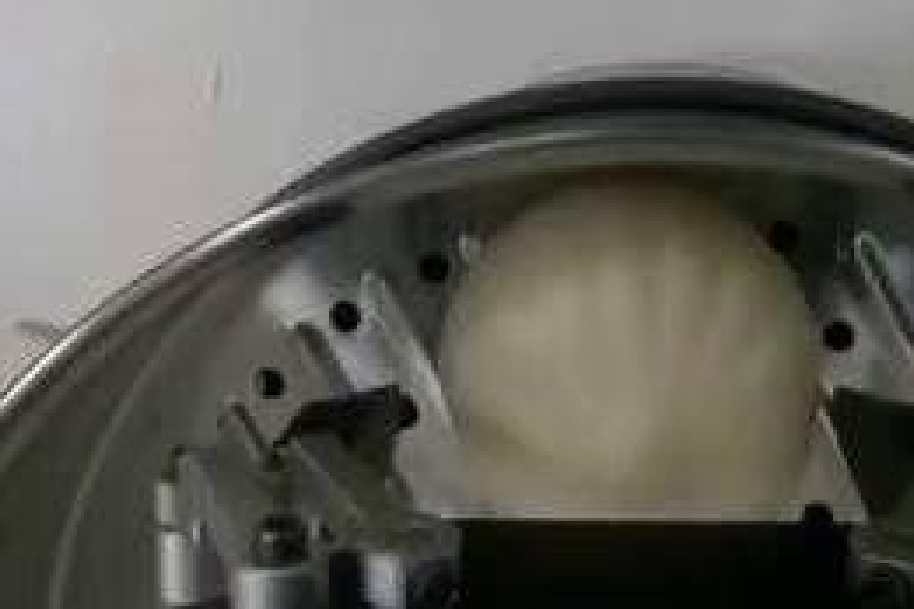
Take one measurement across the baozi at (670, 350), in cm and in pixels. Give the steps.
Real size ~ 7.2 cm
Opposite edges: (439, 350), (821, 350)
Size in pixels = 821 - 439 = 382 px
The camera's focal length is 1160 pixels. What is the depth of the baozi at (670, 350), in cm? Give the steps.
Distance = focal length * real size / size in pixels = 1160 * 7.2 / 382 = 21.9 cm
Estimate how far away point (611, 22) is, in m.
0.392
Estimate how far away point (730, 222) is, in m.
0.226
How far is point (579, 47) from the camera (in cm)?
39.3
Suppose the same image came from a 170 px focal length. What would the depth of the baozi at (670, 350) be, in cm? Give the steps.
Distance = focal length * real size / size in pixels = 170 * 7.2 / 382 = 3.2 cm
